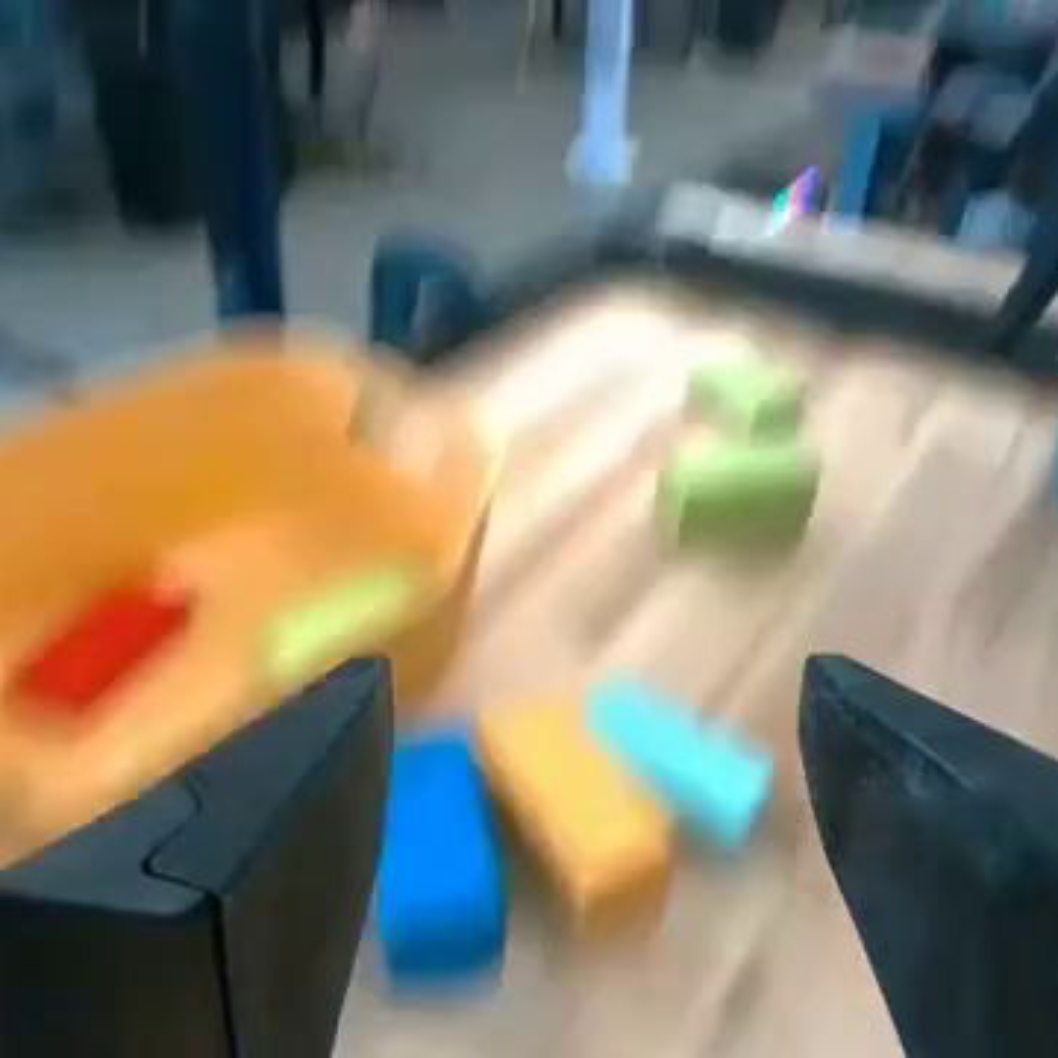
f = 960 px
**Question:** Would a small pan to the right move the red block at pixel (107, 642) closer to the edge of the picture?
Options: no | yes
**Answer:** yes

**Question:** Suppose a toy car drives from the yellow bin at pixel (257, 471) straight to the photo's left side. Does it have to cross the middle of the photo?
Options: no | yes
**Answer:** no

